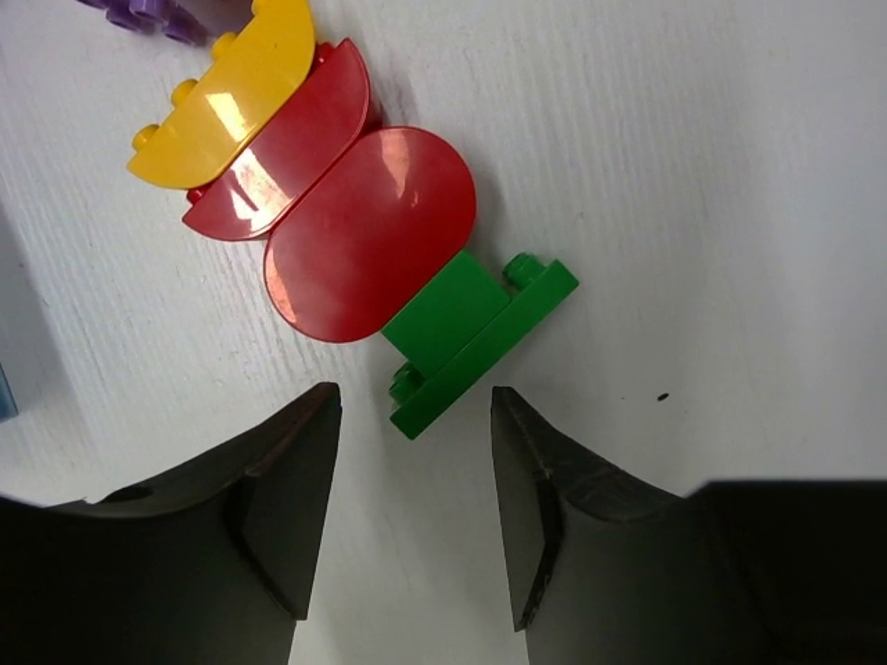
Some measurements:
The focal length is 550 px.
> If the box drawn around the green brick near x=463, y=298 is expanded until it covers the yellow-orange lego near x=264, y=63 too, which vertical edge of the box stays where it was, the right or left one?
Right.
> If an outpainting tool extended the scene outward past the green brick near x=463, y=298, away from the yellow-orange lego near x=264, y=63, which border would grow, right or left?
Right.
